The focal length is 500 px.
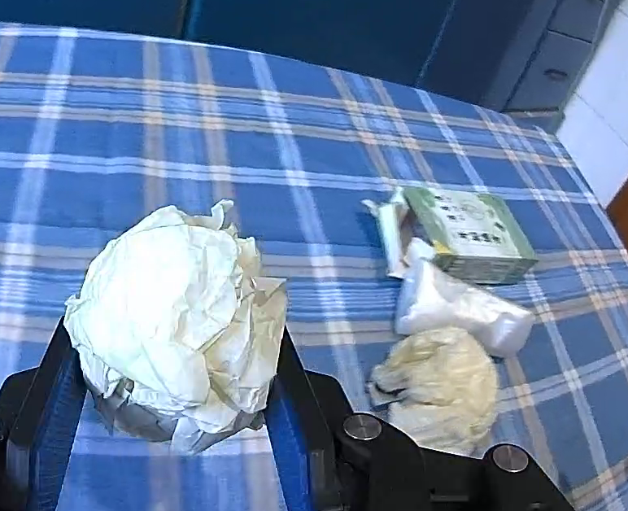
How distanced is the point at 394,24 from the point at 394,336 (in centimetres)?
61.8

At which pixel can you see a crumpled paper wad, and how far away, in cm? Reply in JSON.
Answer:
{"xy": [179, 311], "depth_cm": 9.0}

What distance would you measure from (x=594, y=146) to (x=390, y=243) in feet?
4.520

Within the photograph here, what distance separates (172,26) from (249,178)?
0.350m

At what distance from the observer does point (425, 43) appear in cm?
79.6

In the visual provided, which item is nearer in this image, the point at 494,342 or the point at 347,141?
the point at 494,342

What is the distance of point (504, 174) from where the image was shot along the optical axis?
15.43 inches

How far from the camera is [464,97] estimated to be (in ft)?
3.269

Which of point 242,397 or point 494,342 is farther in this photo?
point 494,342

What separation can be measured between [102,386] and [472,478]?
73mm

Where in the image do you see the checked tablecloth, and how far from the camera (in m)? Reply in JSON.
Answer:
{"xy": [106, 150], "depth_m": 0.263}

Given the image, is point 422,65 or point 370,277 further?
point 422,65

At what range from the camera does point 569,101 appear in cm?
134.4

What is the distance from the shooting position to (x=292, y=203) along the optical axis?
0.285 metres

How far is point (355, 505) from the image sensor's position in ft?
0.243

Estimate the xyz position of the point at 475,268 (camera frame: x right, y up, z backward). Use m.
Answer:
(0.092, -0.009, -0.274)

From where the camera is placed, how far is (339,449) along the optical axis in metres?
0.082

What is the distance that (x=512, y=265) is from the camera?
0.285 m

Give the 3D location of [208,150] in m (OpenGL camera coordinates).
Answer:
(-0.062, 0.063, -0.291)
